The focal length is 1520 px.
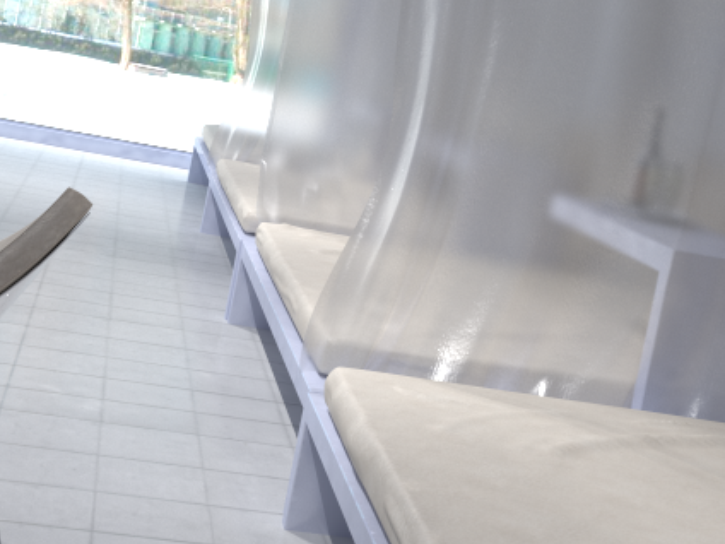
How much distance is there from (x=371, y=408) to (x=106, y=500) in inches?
30.2

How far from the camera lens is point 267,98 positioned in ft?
25.3

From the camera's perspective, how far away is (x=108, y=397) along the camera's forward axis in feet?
13.9

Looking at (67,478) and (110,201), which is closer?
(67,478)

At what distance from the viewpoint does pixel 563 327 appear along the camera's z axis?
11.6 feet

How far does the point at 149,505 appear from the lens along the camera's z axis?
134 inches

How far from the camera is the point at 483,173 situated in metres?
3.42

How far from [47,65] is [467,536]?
10.3m

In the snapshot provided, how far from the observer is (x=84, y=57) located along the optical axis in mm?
12018

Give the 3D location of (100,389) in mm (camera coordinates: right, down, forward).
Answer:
(-724, 321, 4323)

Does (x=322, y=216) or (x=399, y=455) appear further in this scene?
(x=322, y=216)

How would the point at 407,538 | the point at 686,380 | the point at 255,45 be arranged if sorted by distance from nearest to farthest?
the point at 407,538
the point at 686,380
the point at 255,45

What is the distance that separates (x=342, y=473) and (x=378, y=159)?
285 centimetres

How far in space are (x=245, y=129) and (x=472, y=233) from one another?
4.38 metres

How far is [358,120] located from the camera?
5.55 metres

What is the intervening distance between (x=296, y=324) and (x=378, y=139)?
1690 mm

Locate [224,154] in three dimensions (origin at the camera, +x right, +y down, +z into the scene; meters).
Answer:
(-0.69, -0.60, 7.75)

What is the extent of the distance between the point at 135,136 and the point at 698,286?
9.11 meters

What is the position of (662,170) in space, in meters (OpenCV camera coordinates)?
(0.69, -0.23, 3.45)

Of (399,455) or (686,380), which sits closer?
(399,455)

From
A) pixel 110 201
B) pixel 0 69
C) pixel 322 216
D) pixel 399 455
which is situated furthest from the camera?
pixel 0 69

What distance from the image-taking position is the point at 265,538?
3341 mm

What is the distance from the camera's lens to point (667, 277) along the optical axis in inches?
136
